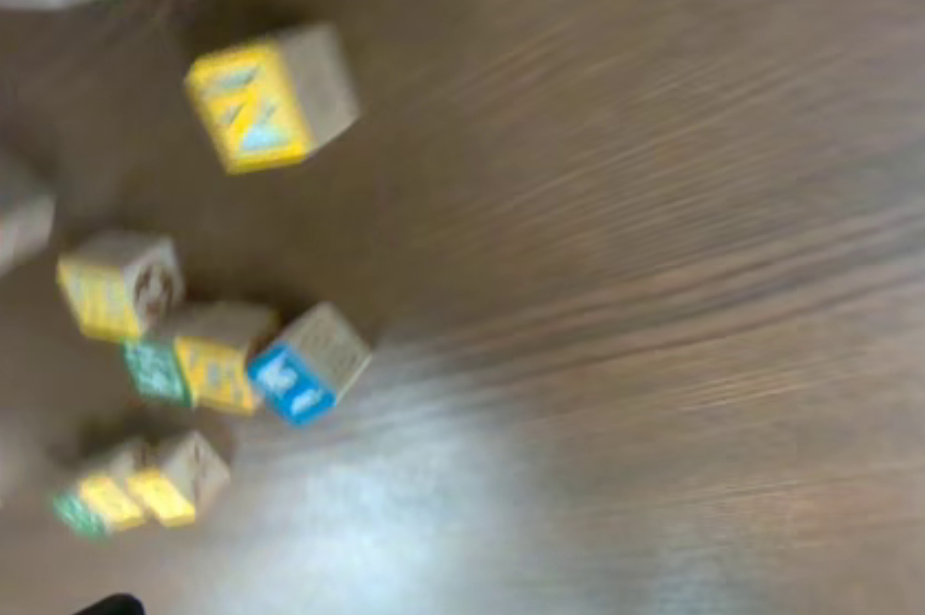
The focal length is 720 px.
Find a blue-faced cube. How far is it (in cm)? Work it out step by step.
Position in the image: (304, 370)
Opposite edges: (269, 404), (352, 328)
Size in the image = √((352 - 269)² + (404 - 328)²) = 113 px
Actual size ≈ 4.4 cm
Distance = focal length · actual size / size in the image = 720 · 4.4 / 113 = 28.0 cm
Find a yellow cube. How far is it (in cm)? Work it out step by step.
Position in the image: (271, 85)
Opposite edges: (205, 123), (348, 77)
Size in the image = √((348 - 205)² + (123 - 77)²) = 150 px
Actual size ≈ 4.5 cm
Distance = focal length · actual size / size in the image = 720 · 4.5 / 150 = 21.6 cm
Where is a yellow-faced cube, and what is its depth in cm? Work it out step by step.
Position in the image: (118, 277)
Opposite edges: (71, 308), (175, 259)
Size in the image = √((175 - 71)² + (308 - 259)²) = 115 px
Actual size ≈ 4.5 cm
Distance = focal length · actual size / size in the image = 720 · 4.5 / 115 = 28.2 cm
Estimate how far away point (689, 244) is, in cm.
22.2
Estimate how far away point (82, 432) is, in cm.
40.6
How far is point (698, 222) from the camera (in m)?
0.217
